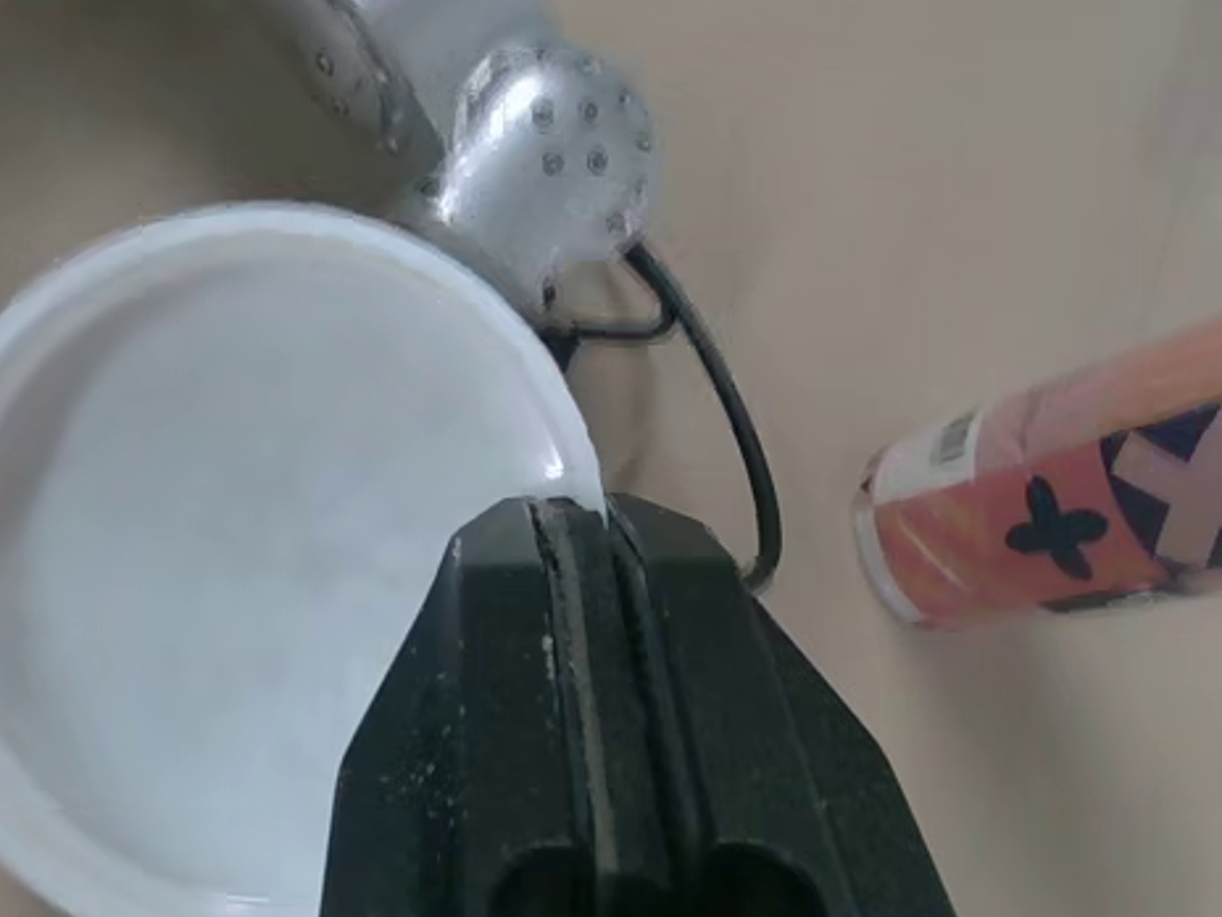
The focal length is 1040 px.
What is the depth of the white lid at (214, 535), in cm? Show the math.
Physical size ~ 6.7 cm
Opposite edges: (8, 867), (403, 234)
Apparent size = sqrt((403 - 8)**2 + (867 - 234)**2) = 746 px
Depth = focal length * physical size / apparent size = 1040 * 6.7 / 746 = 9.3 cm
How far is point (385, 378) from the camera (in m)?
0.10
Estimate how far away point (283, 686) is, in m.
0.10
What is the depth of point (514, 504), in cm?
8.9
